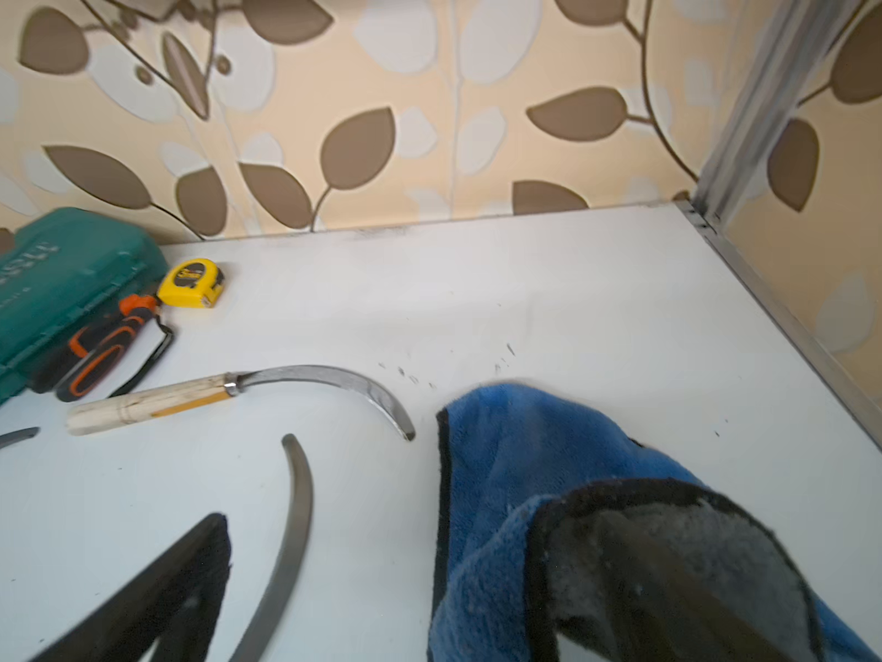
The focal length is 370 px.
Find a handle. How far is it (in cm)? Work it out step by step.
Position in the image: (154, 403)
Edges: (67, 424), (225, 385)
Span in the image = √((225 − 67)² + (424 − 385)²) = 163 px
Physical span ≈ 13.6 cm
Depth = focal length × physical span ÷ span in the image = 370 × 13.6 ÷ 163 = 30.9 cm
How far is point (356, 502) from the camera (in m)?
0.261
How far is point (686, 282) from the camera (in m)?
0.369
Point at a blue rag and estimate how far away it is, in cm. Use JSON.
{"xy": [525, 447], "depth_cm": 26.3}
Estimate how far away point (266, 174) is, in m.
0.464
